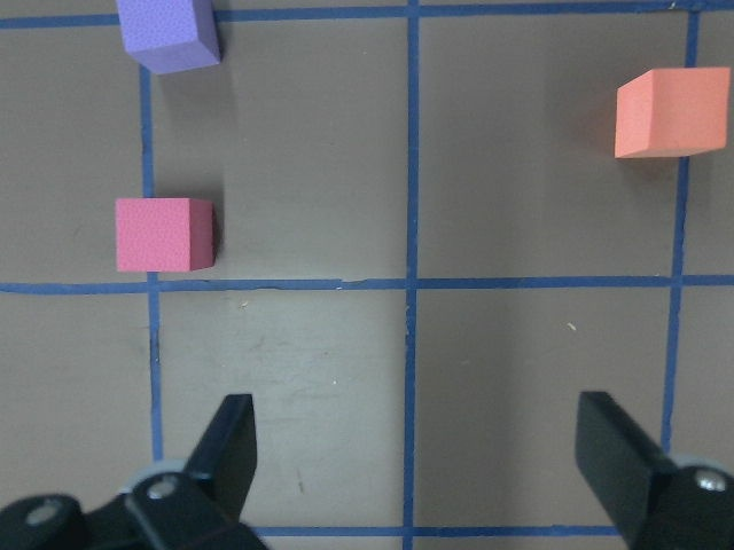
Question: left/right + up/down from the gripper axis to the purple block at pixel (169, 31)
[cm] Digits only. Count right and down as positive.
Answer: (-17.8, -16.9)

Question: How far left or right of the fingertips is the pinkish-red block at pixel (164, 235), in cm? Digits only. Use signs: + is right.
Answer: -19.1

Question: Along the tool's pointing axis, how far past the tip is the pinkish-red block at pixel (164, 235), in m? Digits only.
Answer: 0.282

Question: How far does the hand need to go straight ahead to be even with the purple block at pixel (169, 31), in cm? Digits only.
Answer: 29.0

